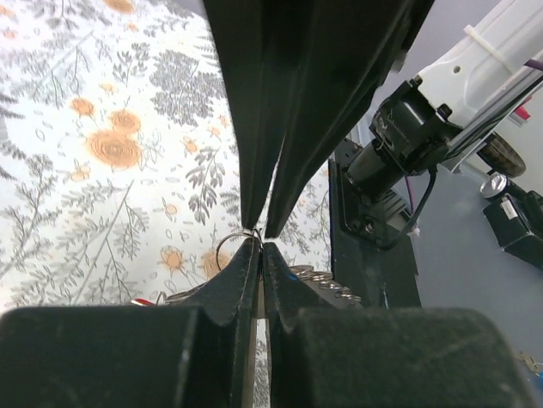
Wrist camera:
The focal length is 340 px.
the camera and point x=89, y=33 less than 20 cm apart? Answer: no
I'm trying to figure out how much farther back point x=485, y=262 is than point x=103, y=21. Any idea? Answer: 11.7 cm
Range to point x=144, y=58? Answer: 40.8 cm
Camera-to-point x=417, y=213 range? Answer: 39.5 cm
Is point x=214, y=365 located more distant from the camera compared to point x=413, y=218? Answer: no
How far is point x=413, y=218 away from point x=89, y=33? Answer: 43.8 cm
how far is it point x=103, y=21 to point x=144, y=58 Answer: 7.3 cm
